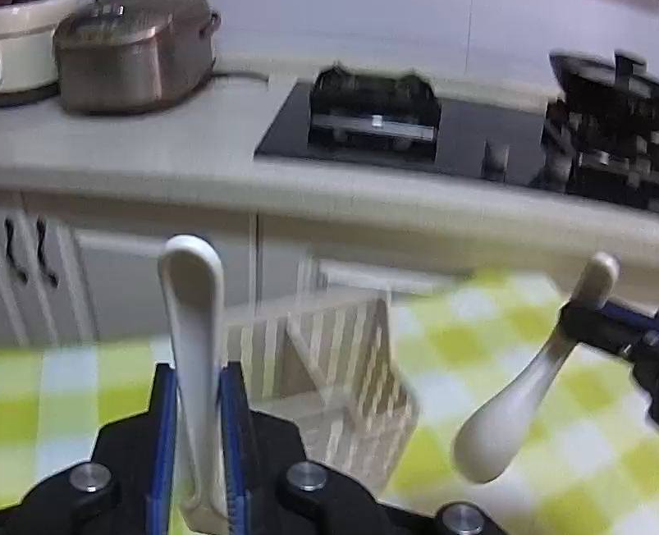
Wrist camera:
Locate the wok with one point. It may not be in the frame, in which case answer 'none'.
620,102

Assess if the white counter seen at 120,160 is at a larger distance from the camera than point 422,372. It may not be in the frame, in which case answer 'none'.
Yes

From the camera's point of view, which is nearer: point 400,22 or the hob seen at 374,119? It may not be in the frame, in which case answer 'none'.
The hob seen at 374,119

Check which of point 35,166 and point 290,70 is farther from the camera.
Point 290,70

Can you see a green-and-white checked cloth?
Yes

